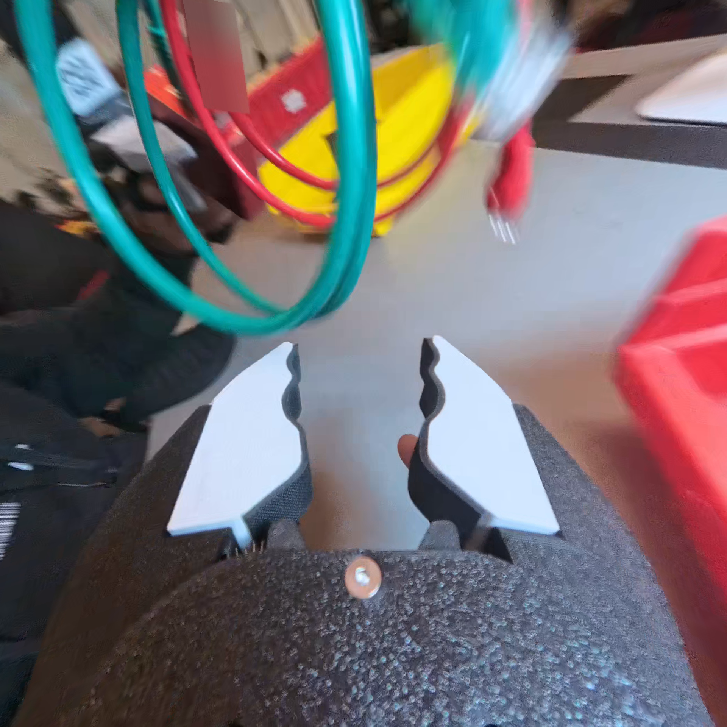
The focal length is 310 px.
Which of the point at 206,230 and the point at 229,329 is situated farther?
the point at 206,230

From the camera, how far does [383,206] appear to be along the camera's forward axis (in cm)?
36.2

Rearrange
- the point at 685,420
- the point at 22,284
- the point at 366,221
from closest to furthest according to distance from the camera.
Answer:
1. the point at 366,221
2. the point at 685,420
3. the point at 22,284

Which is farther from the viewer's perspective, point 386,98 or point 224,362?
point 386,98

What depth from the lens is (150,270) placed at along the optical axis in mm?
104

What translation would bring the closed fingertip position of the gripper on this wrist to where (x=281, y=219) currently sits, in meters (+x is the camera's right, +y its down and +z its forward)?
(-0.156, -0.268, 0.440)

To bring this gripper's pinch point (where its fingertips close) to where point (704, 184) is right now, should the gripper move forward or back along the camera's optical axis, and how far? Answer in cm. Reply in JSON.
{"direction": "forward", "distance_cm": 8.1}

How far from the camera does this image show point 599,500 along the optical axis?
0.214 ft

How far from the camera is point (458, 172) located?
0.395 metres

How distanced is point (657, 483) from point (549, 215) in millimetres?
234

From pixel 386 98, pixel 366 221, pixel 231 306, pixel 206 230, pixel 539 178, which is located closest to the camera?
pixel 366 221

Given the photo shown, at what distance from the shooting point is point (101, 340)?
1.212 feet

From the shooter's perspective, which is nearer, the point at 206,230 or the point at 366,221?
the point at 366,221

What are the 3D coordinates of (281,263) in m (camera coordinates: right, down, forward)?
(-0.127, -0.154, 0.472)

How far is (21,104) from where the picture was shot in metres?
4.087

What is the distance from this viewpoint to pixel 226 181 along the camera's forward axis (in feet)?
0.628

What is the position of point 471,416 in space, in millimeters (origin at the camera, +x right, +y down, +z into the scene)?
(31, 15, 87)

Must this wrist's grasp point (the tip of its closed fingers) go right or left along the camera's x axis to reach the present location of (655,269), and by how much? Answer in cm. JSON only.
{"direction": "right", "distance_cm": 19.6}

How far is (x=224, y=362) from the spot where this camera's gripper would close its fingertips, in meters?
0.279

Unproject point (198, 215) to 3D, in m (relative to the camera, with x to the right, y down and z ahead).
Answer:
(-0.141, -0.127, 0.262)

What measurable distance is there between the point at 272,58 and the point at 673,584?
6.483 meters

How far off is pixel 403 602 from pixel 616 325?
22.3 cm

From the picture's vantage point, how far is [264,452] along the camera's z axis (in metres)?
0.076

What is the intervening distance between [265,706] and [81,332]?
0.465 meters

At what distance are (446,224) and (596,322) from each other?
20.0cm

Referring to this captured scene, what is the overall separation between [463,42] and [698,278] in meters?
0.109

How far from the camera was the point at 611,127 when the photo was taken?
0.311m
